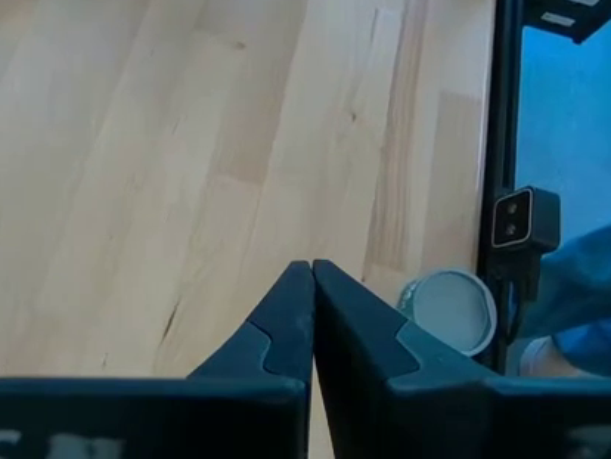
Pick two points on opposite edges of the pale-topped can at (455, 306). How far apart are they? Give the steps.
Physical span ≈ 6.7 cm
Endpoints: (415, 280), (494, 332)
Span in pixels = √((494 − 415)² + (332 − 280)²) = 95 px
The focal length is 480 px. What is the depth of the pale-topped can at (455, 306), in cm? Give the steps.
Distance = focal length × physical span ÷ span in pixels = 480 × 6.7 ÷ 95 = 33.9 cm
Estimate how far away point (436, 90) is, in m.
0.45
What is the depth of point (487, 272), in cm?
39.2
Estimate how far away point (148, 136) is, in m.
0.40
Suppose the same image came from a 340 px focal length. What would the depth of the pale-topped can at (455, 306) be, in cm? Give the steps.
Distance = focal length × physical span ÷ span in pixels = 340 × 6.7 ÷ 95 = 24.0 cm
